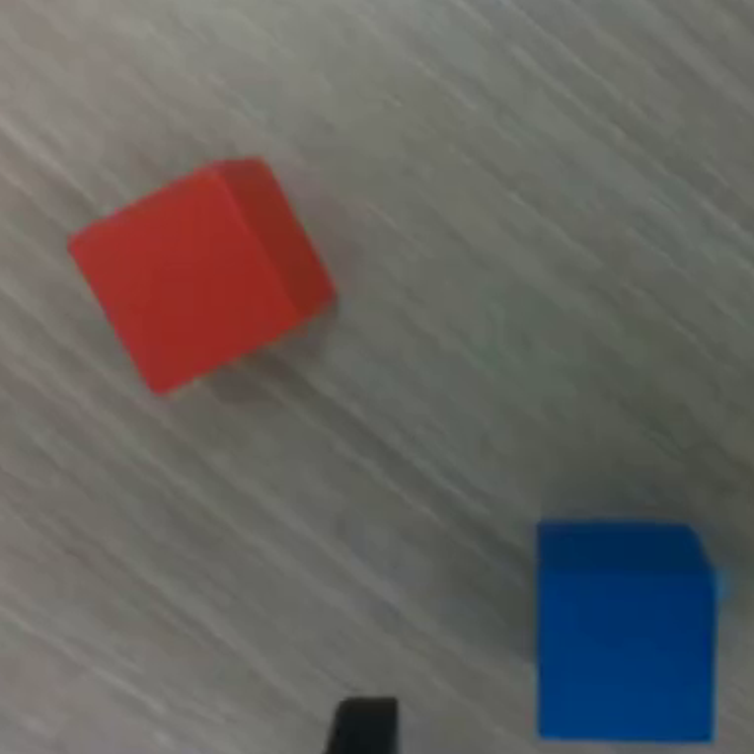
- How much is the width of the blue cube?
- It's about 0.025 m across.
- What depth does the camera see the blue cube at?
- I'd estimate 0.173 m.
